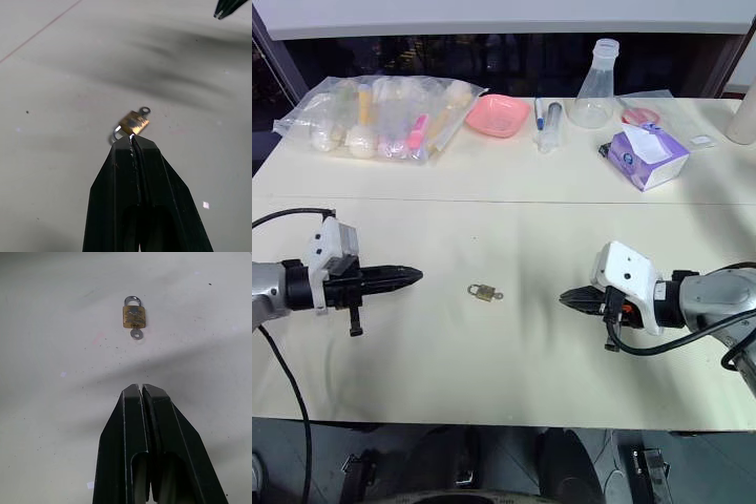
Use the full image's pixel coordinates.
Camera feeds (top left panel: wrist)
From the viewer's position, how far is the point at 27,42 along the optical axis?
308mm

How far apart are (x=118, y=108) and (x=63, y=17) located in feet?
0.797

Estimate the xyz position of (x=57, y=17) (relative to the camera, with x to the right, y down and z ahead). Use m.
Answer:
(-0.124, -0.195, 0.361)

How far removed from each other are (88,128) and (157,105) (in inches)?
3.17

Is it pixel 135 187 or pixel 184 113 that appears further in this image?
pixel 184 113

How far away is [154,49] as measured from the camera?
0.306 metres

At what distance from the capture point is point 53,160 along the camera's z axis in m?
0.182

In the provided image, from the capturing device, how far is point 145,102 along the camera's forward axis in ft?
0.777

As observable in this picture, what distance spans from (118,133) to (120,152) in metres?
0.131

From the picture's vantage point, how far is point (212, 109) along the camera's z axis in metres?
0.238

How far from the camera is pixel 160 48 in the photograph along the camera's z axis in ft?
1.012

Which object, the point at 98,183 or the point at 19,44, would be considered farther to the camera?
the point at 19,44

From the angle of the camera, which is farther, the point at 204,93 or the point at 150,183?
the point at 204,93

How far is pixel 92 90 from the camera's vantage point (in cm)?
24.3

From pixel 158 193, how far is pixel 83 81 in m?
0.214

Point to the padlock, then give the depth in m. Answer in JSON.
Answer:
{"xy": [133, 122], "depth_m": 0.208}

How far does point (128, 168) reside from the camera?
69 millimetres

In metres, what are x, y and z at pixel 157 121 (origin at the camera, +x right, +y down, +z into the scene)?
(0.032, -0.005, 0.221)
